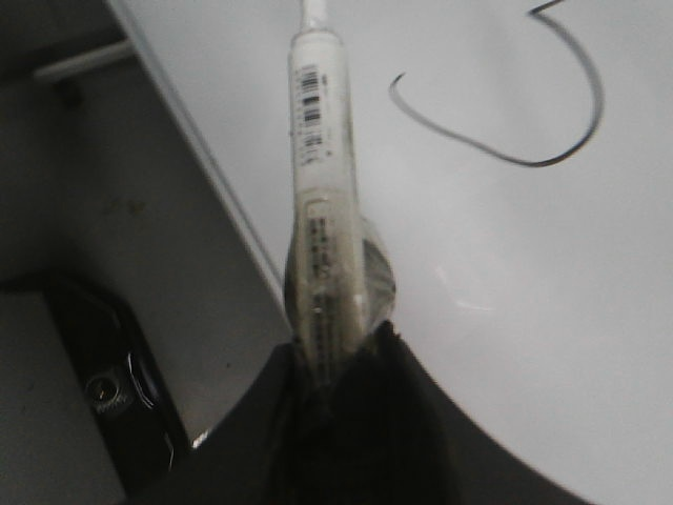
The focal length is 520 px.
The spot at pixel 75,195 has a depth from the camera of 108.1 cm.
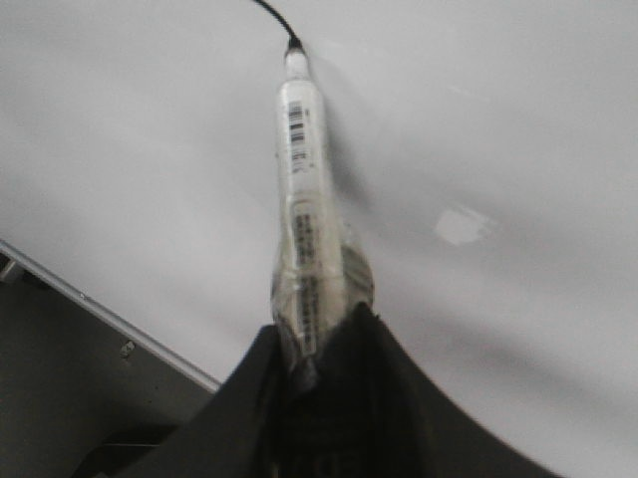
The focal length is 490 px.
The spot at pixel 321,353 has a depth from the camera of 9.8 cm.
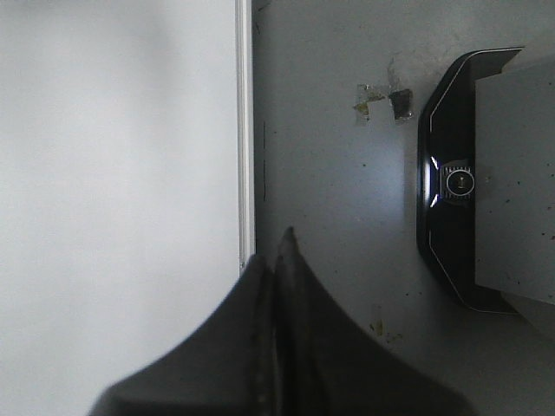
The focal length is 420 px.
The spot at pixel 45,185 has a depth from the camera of 27.9 cm.
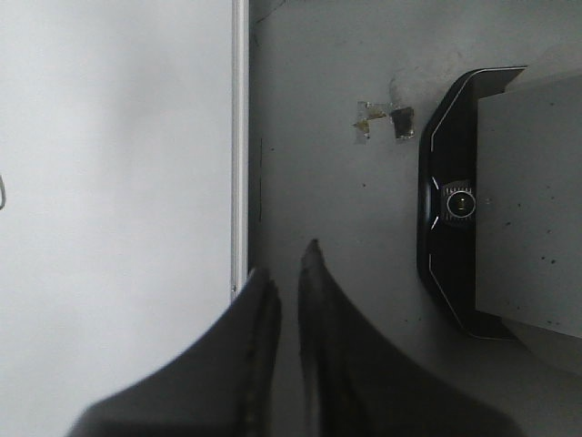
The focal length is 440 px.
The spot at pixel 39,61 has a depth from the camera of 28.1 cm.
